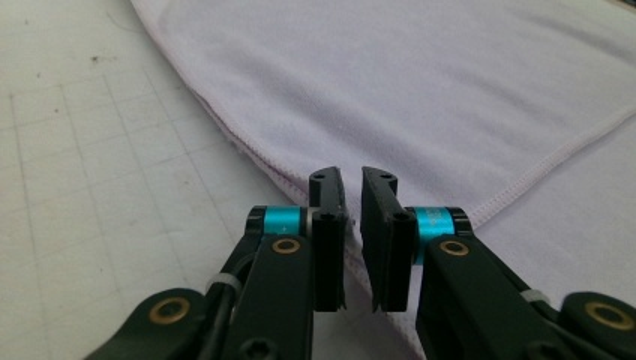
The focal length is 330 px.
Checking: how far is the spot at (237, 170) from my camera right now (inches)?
Somewhere near 5.7 inches.
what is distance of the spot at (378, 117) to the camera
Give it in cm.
Looks like 18.0 centimetres.
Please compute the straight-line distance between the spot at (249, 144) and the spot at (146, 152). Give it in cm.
Looks like 4.5 centimetres.
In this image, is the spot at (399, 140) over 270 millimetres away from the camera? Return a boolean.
False
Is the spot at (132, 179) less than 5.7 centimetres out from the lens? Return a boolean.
False
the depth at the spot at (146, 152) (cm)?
14.4 centimetres, roughly.
